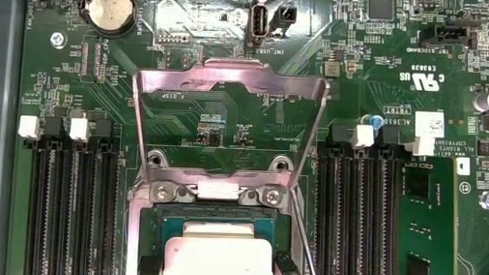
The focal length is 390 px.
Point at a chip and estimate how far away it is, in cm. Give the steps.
Position in the image: (381, 4)
Endpoints: (368, 7), (393, 7)
Span in the image = 393 - 368 = 25 px
Real span ≈ 1.2 cm
Depth = focal length · real span / span in the image = 390 · 1.2 / 25 = 18.7 cm
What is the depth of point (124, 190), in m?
0.166
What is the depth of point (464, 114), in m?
0.171
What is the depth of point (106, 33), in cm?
17.1
